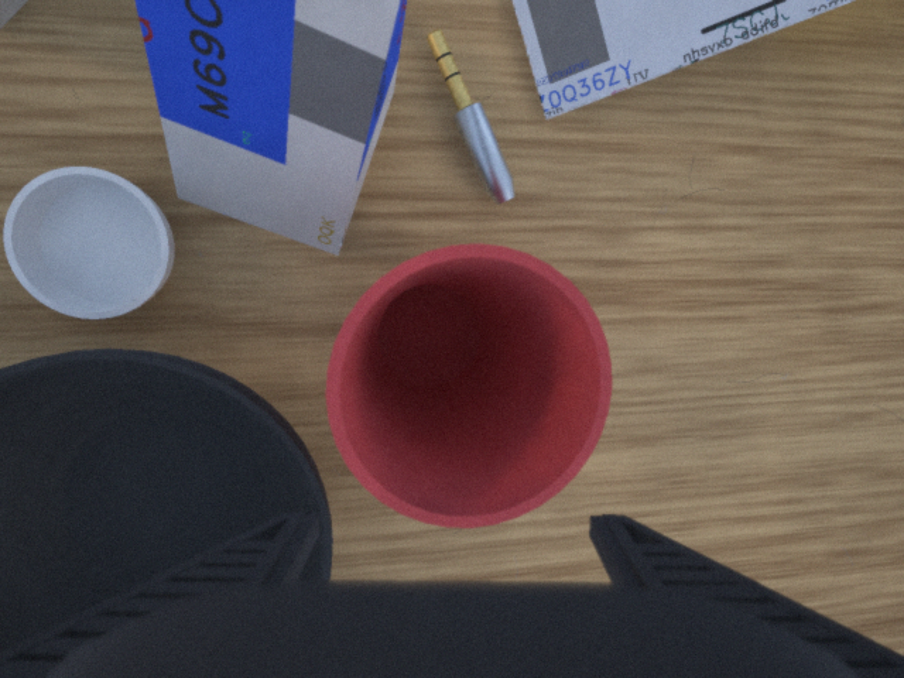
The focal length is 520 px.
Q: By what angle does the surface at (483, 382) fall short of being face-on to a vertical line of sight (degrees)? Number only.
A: 84
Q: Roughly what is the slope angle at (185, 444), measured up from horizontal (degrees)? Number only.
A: 0
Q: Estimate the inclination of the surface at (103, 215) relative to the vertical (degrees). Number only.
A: 90
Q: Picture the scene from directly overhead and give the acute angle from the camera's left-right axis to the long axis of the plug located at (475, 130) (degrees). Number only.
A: 64
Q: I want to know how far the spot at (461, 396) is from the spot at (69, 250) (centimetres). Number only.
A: 15.2
